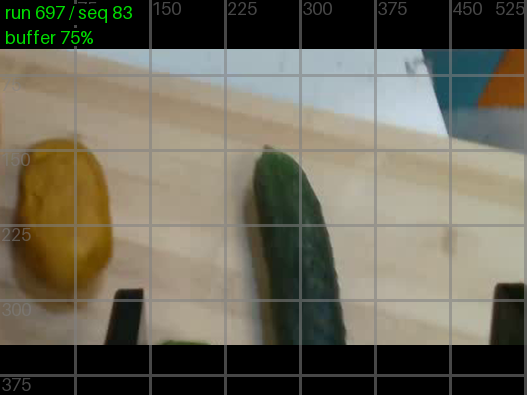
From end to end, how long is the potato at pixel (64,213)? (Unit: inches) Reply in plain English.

The longest side of the potato at pixel (64,213) is approximately 3.5 inches.

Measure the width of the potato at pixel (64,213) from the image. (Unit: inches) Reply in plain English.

A gripper closing on the potato at pixel (64,213) needs an opening of about 2.0 inches.

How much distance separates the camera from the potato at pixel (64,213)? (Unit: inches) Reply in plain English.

The camera sees the potato at pixel (64,213) at a depth of 16.9 inches.

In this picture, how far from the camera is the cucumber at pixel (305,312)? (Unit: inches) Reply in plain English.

The cucumber at pixel (305,312) appears at a camera distance of 16.6 inches.

